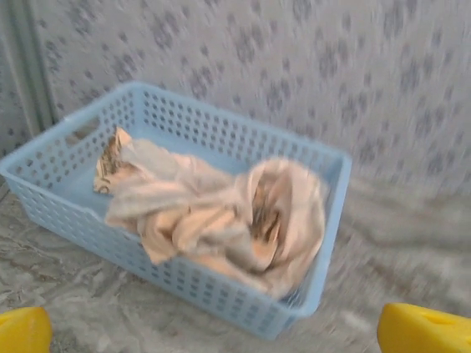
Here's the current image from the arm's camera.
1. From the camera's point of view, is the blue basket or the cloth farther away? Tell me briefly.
Probably the blue basket.
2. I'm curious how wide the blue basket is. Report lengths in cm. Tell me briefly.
roughly 33.6 cm
